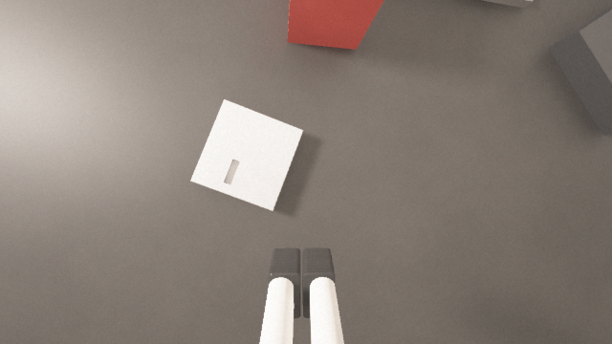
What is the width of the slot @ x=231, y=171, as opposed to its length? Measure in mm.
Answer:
5
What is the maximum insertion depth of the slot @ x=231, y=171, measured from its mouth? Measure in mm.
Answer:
4
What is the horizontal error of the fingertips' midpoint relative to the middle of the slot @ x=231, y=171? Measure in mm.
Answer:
61
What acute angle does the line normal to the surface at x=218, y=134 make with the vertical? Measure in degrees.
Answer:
0
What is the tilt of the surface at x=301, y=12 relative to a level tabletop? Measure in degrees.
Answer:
90
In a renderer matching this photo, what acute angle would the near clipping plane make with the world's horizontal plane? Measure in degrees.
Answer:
7
